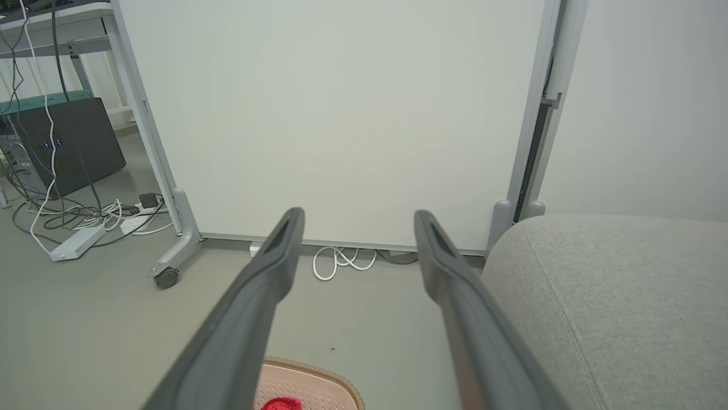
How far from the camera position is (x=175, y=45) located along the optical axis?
26.13 inches

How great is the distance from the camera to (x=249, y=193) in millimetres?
832

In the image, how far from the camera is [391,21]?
0.568 metres

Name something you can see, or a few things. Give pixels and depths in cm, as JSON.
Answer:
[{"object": "seat", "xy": [615, 295], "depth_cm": 27.3}]

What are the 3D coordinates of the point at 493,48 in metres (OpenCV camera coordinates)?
(0.273, -0.317, 0.559)

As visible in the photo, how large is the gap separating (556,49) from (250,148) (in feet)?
2.454

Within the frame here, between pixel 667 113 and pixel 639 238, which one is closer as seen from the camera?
pixel 639 238

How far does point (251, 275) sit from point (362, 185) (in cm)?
68.3

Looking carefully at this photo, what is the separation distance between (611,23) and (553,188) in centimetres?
35.4

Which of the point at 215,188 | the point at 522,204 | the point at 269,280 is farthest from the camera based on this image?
the point at 215,188

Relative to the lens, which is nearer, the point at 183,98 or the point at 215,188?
the point at 183,98

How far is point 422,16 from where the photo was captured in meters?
0.556

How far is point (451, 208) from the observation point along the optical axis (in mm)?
743

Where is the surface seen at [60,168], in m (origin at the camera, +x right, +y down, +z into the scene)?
(-1.612, -0.187, 1.425)

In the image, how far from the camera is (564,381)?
239mm

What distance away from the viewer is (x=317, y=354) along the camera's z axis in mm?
616

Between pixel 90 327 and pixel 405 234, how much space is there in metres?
0.877

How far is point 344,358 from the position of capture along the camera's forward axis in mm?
606
